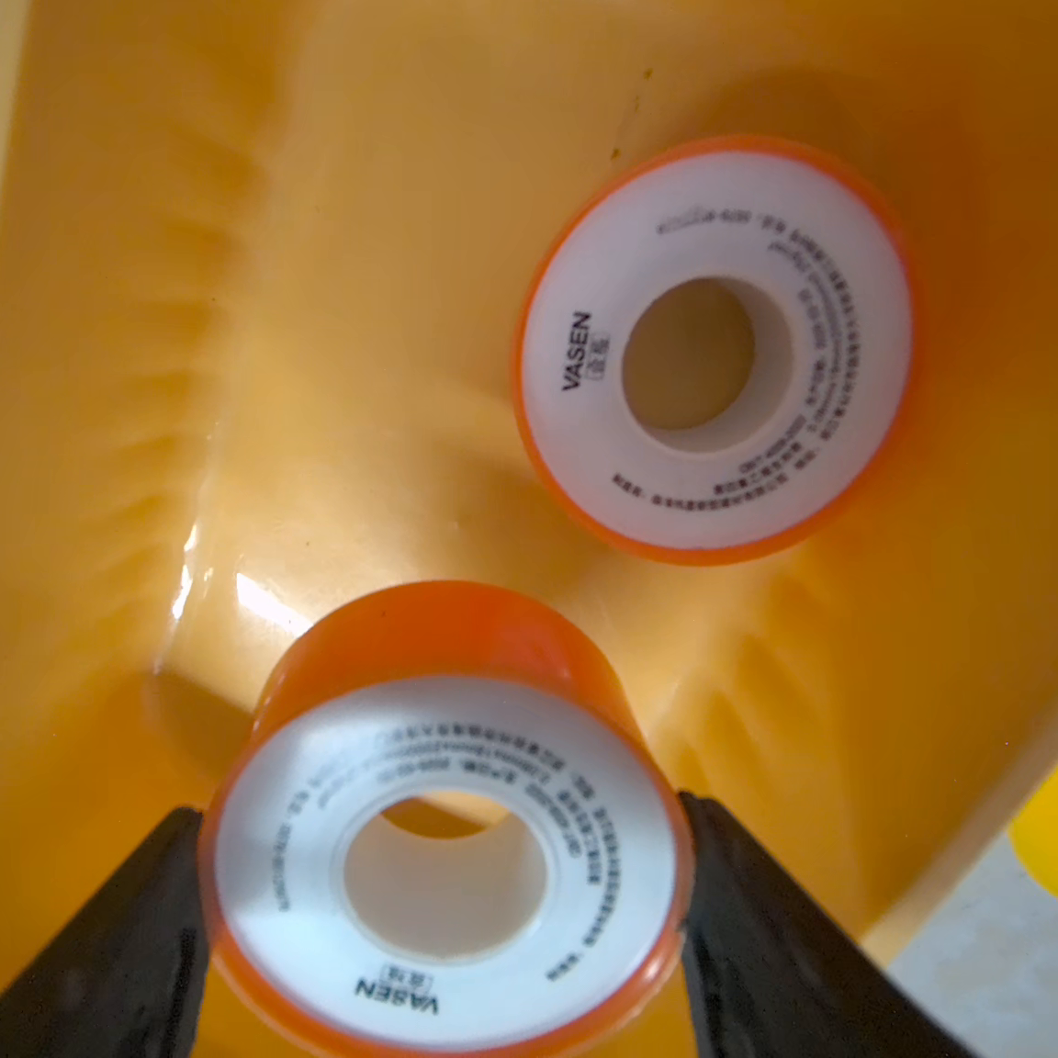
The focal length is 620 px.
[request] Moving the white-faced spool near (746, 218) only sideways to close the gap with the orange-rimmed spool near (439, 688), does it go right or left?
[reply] Left
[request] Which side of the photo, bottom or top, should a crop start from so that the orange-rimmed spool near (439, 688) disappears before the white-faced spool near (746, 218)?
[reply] Bottom
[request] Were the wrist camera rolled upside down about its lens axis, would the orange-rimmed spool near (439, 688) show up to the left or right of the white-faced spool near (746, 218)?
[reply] Right
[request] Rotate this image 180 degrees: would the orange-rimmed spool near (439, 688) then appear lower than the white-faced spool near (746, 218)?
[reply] No
